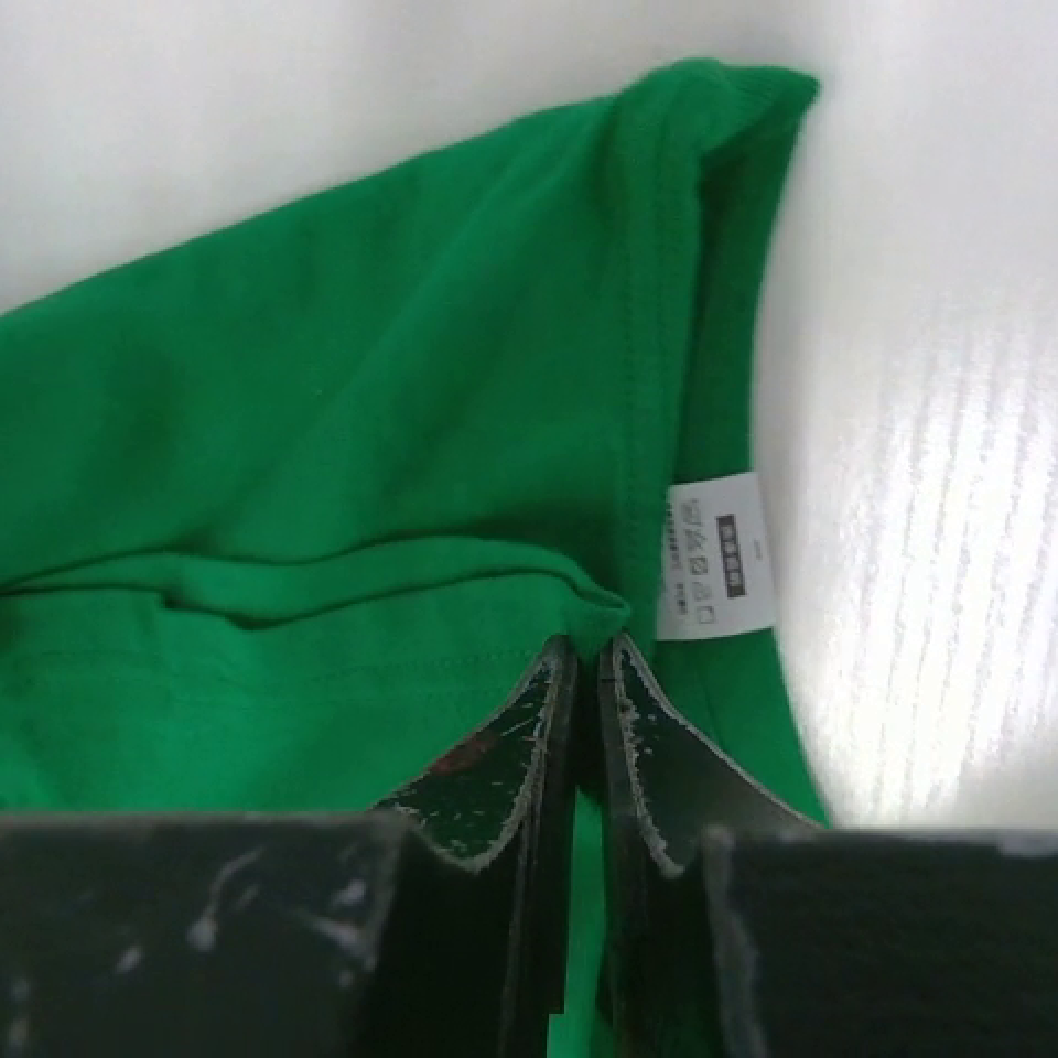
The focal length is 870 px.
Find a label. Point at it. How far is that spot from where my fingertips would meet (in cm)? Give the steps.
Where the fingertips would meet: pixel (590, 653), depth ≈ 14.9 cm
Label: pixel (713, 556), depth ≈ 15.9 cm
Forward = object depth - fingertip depth = 15.9 - 14.9 = 1.0 cm
Right of the fingertips ≈ 2.2 cm
Down from the fingertips ≈ -1.6 cm
Total distance = √(forward² + right² + down²) = √(1.0² + 2.2² + (-1.6)²) = 2.9 cm
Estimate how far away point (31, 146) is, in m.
0.174
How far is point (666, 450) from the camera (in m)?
0.152
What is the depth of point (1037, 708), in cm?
16.5
